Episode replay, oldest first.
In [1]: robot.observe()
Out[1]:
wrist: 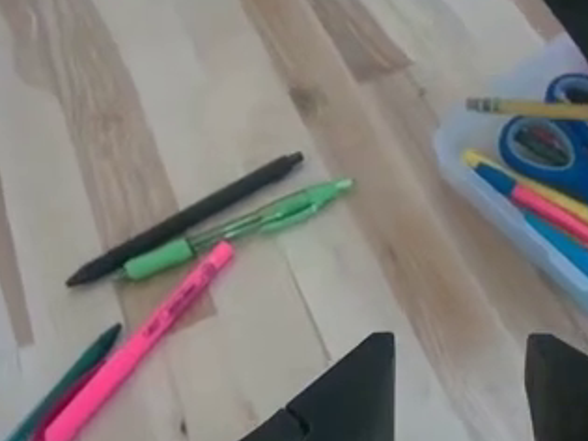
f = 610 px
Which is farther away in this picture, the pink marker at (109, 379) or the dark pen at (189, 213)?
The dark pen.

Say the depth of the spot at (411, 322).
0.308 metres.

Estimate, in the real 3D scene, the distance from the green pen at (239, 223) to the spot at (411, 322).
0.111 metres.

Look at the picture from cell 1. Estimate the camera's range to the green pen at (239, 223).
0.350 metres.

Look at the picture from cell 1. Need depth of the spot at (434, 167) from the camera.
0.356 metres.

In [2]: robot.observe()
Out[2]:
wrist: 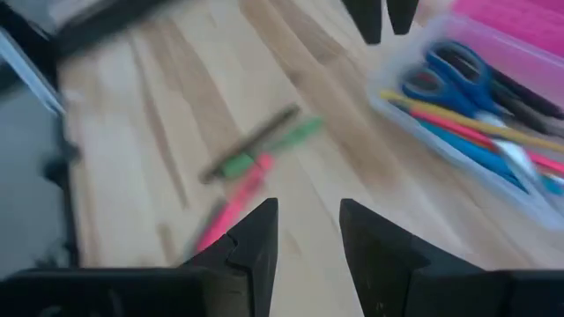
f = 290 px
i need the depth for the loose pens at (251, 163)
0.328 metres.

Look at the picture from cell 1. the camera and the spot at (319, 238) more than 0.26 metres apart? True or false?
True.

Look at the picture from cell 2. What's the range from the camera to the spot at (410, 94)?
0.301 metres.

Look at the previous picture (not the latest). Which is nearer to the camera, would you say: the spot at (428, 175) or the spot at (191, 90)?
The spot at (428, 175).

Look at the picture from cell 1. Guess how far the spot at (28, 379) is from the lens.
0.324 metres.

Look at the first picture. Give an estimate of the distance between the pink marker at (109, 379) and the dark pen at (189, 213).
0.099 metres.

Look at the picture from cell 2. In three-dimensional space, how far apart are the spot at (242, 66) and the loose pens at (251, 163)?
0.153 metres.

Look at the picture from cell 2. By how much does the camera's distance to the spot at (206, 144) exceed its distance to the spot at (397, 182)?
0.073 metres.

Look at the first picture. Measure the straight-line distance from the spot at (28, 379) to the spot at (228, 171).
0.152 metres.

